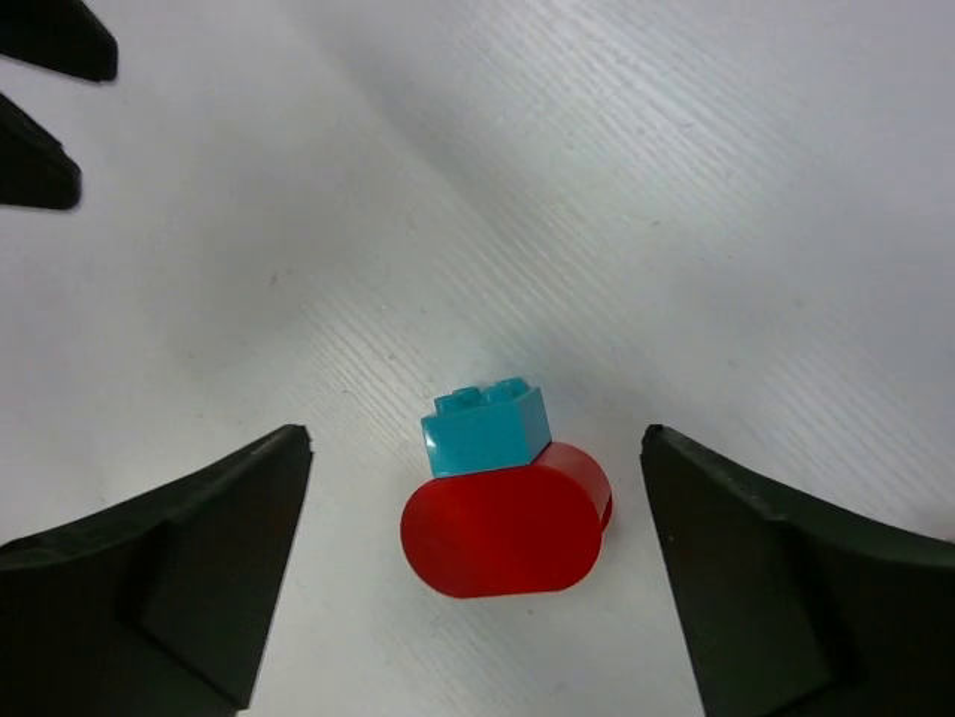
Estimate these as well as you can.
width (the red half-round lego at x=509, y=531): 0.037 m.
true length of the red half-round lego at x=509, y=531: 0.066 m.
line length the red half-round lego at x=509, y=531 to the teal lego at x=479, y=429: 0.031 m.
